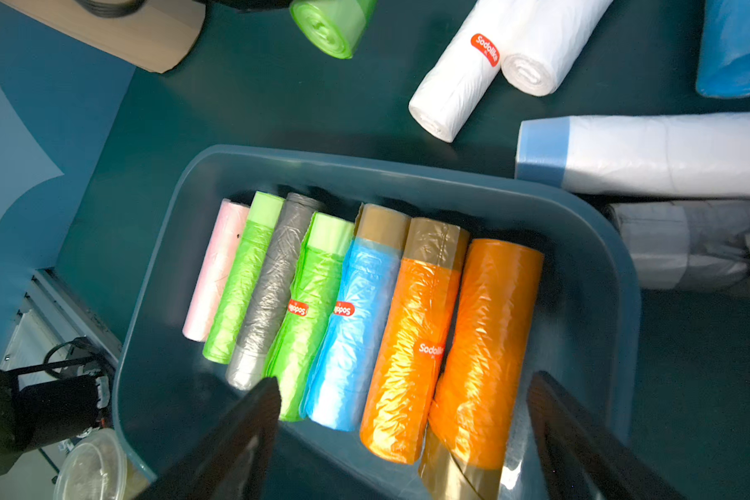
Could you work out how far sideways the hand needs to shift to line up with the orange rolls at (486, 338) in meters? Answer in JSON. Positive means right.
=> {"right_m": 0.053}
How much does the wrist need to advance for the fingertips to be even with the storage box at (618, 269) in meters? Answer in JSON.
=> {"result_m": 0.047}
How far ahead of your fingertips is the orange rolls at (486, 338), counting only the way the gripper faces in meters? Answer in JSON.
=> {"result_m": 0.067}
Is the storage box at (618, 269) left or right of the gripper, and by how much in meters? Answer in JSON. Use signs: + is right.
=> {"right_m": 0.098}
